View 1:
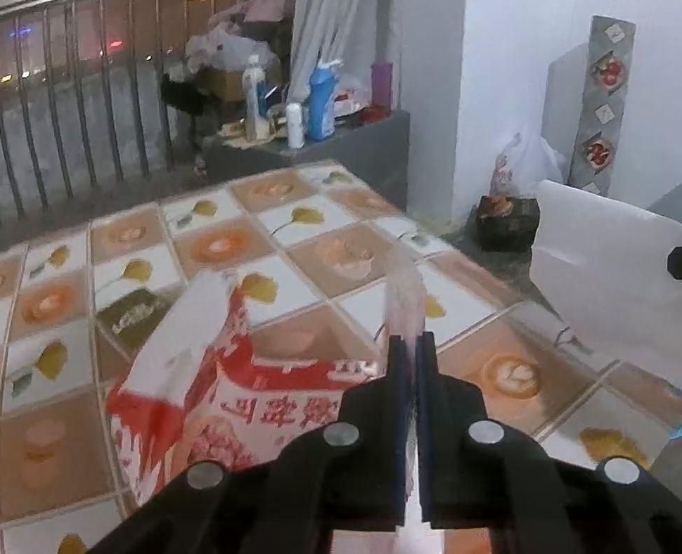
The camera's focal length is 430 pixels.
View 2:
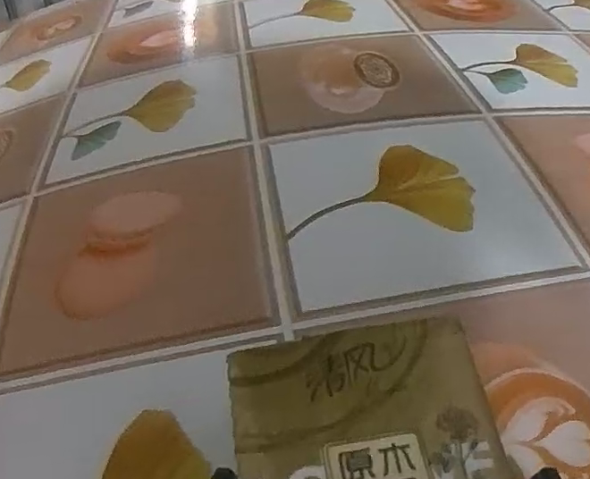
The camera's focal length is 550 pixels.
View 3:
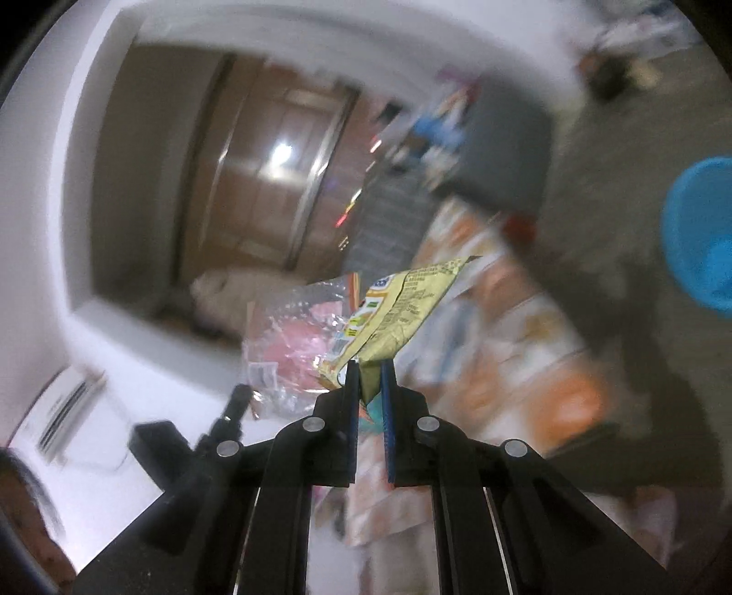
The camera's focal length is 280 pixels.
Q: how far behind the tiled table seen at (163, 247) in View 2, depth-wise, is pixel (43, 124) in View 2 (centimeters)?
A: around 8.1 centimeters
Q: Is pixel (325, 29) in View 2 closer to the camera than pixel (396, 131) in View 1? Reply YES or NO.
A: YES
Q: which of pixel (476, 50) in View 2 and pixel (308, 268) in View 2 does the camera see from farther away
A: pixel (476, 50) in View 2
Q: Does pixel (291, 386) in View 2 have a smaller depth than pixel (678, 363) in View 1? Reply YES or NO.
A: YES
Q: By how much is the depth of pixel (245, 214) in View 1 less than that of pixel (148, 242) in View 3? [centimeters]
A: 162.9 centimeters
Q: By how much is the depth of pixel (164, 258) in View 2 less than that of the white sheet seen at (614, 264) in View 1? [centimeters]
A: 3.5 centimeters
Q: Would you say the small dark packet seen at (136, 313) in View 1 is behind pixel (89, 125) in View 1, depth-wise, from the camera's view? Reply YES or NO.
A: NO
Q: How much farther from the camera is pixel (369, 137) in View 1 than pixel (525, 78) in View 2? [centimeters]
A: 88.2 centimeters
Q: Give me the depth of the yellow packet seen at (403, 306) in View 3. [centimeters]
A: around 13.4 centimeters
